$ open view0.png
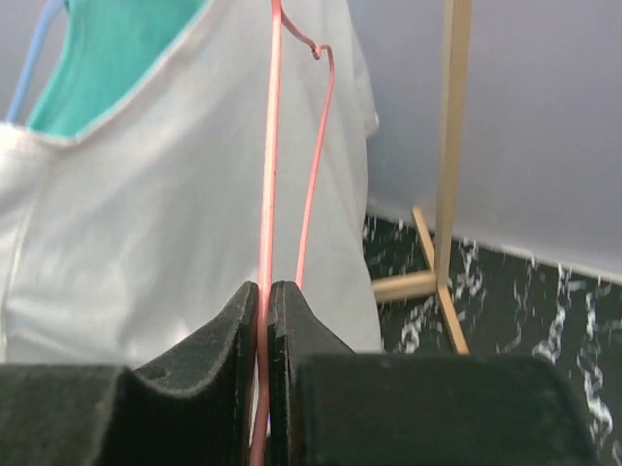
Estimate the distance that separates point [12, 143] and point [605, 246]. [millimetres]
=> Close to 646 millimeters.
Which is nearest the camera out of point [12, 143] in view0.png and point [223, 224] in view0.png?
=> Point [12, 143] in view0.png, it seems.
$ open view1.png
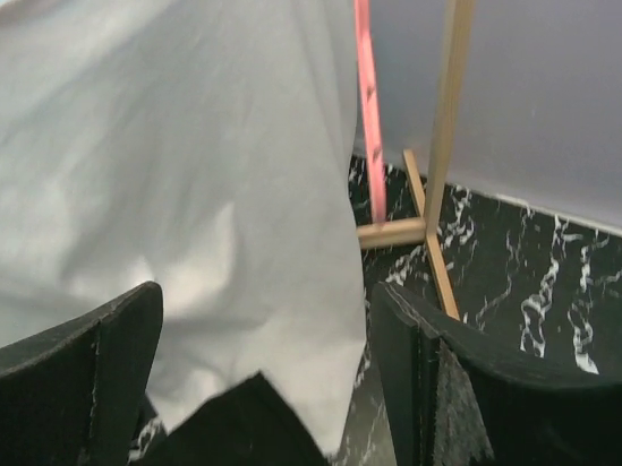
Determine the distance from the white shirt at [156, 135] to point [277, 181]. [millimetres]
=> Straight line: 133 millimeters.
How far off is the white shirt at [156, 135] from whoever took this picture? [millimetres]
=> Looks like 316 millimeters.
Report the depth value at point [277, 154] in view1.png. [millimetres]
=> It's about 403 millimeters away.
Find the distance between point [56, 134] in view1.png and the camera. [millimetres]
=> 249 millimeters.
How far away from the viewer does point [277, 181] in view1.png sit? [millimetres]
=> Estimated at 420 millimeters.
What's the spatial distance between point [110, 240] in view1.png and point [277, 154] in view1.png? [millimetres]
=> 165 millimeters or so.
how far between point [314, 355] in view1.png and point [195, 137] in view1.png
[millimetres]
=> roughly 288 millimeters
